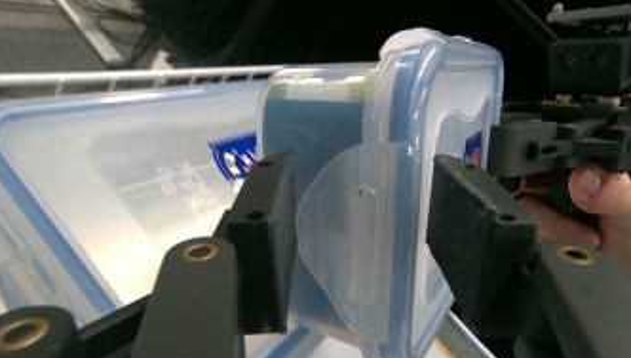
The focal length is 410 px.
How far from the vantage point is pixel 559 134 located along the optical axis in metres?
0.19

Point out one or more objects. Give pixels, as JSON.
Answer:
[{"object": "clear box", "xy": [390, 206]}]

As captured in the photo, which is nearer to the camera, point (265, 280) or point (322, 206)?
point (265, 280)

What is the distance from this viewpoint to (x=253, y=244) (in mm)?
81

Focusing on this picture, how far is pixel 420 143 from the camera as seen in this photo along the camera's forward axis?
0.370 ft

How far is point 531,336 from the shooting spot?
7.1 centimetres

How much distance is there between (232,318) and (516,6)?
1.23 meters

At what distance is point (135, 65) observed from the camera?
5.543ft

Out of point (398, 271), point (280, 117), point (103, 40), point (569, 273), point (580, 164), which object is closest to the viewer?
point (569, 273)

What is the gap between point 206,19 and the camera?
1748 millimetres

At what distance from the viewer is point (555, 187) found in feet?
0.77

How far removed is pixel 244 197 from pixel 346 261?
5.7 cm

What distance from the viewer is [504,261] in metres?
0.08

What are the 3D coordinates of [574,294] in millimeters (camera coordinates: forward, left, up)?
(60, -40, -18)

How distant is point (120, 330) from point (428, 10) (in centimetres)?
128.4

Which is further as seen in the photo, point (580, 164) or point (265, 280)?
point (580, 164)

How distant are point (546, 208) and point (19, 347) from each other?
0.26 metres

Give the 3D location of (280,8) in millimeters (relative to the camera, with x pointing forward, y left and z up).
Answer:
(1510, 124, 607)
